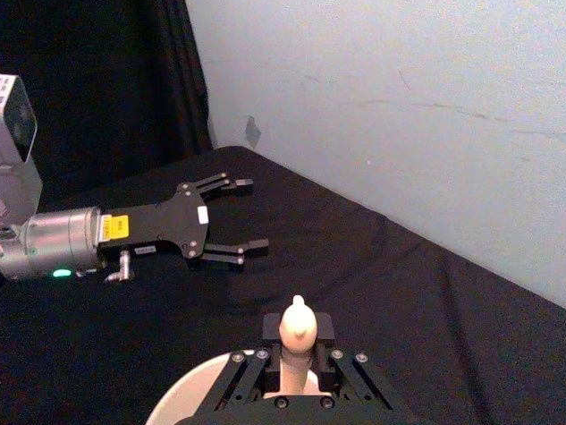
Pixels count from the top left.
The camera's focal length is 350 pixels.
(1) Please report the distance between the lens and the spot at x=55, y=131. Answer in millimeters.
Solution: 778 millimetres
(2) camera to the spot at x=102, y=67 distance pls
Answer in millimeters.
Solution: 787 millimetres
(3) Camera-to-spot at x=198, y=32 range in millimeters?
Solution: 808 millimetres
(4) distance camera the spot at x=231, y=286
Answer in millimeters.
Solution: 437 millimetres
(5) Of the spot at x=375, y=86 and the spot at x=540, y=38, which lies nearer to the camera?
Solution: the spot at x=540, y=38
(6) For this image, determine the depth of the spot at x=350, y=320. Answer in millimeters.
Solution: 376 millimetres
